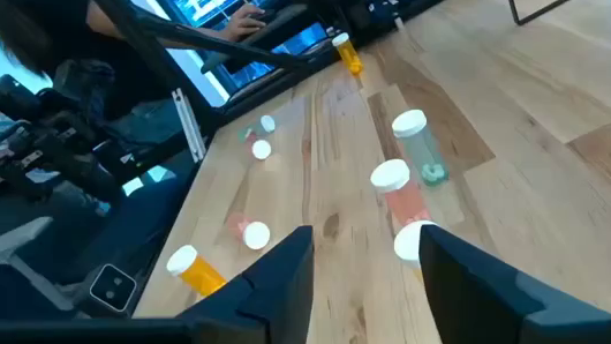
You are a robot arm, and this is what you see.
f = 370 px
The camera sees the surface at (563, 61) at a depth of 12.9 inches.
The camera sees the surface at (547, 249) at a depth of 8.2 inches.
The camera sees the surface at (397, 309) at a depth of 9.4 inches.
